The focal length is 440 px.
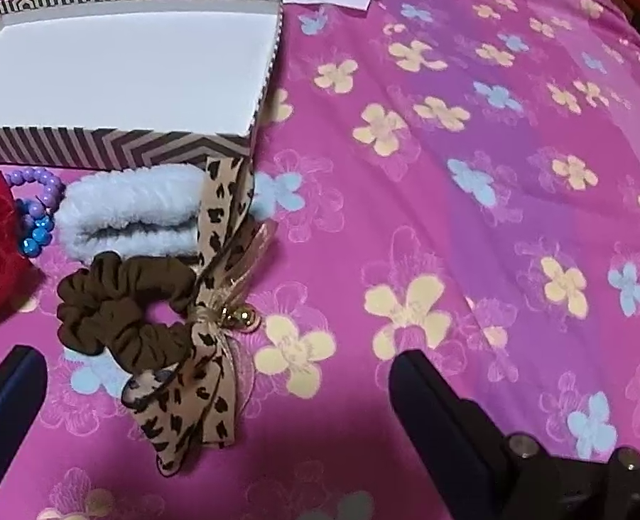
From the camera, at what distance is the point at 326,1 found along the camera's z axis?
1.230ft

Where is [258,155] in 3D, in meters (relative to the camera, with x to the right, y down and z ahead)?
(-0.037, -0.065, 0.263)

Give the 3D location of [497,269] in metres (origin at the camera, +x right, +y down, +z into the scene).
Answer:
(0.102, 0.007, 0.234)

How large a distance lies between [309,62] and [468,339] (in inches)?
9.72

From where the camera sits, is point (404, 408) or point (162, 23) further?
point (162, 23)

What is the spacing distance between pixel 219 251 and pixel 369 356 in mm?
86

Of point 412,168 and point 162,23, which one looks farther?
point 162,23

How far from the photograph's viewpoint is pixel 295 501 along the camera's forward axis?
0.542 ft

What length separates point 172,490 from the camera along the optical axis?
0.524 ft

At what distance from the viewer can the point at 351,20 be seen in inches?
14.66

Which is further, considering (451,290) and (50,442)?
(451,290)

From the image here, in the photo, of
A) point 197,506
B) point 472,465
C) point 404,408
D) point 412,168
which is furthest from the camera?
point 412,168

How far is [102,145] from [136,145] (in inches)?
0.88

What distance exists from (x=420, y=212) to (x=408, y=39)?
0.664 feet

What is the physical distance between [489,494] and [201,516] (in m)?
0.133

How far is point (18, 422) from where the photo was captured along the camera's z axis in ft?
0.253

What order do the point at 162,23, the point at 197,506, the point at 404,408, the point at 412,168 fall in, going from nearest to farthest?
the point at 404,408
the point at 197,506
the point at 412,168
the point at 162,23

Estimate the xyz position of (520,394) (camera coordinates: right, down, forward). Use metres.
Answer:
(0.103, 0.066, 0.194)

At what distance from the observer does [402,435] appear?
185 mm

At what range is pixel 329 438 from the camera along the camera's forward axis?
0.596 ft

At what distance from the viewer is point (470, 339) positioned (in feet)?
0.665

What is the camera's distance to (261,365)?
0.197 m

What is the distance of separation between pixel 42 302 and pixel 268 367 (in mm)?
124
